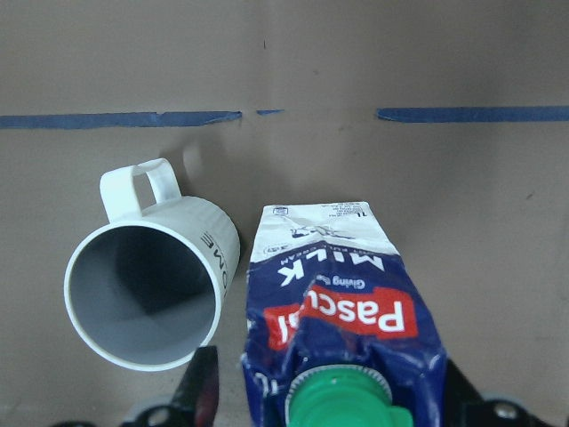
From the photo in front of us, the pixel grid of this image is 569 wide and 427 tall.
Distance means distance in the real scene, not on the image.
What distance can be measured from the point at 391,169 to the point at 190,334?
0.567 ft

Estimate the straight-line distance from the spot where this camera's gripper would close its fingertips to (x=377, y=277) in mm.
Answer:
42

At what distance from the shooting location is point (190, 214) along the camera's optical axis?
24.7 cm

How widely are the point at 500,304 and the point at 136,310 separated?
0.857ft

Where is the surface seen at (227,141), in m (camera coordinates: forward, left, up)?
(0.290, 0.041, 0.051)

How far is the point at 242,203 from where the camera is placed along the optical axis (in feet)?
0.981

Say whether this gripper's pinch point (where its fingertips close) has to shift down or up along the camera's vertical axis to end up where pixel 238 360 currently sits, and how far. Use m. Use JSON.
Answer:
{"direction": "down", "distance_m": 0.058}

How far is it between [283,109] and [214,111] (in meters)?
0.047

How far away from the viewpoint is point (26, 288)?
1.049 ft

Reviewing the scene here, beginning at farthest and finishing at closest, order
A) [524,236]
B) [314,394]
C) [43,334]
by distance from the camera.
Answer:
[43,334] → [524,236] → [314,394]

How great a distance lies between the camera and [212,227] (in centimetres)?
25.0

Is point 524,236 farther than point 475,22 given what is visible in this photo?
Yes

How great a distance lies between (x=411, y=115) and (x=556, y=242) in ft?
0.468

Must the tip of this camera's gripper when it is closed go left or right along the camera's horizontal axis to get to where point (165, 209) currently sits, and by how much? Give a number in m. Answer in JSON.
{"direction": "left", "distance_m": 0.083}

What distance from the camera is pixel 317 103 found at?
11.11 inches

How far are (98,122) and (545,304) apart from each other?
354 millimetres

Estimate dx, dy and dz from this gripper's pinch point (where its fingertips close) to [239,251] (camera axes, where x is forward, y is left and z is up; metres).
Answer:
(0.145, 0.046, 0.031)

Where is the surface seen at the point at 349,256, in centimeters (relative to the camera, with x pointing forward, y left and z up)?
(16.8, -2.6, -1.7)

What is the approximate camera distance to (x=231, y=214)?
30.1 centimetres

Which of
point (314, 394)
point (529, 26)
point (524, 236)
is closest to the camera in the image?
point (314, 394)

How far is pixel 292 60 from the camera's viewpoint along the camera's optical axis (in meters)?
0.276

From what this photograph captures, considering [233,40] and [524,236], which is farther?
[524,236]

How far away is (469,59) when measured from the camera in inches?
10.74

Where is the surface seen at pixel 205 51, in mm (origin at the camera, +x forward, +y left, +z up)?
(276, 53, 110)

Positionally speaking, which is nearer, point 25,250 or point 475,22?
point 475,22

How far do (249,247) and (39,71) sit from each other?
18.9 centimetres

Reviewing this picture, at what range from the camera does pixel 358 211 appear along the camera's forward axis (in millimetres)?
266
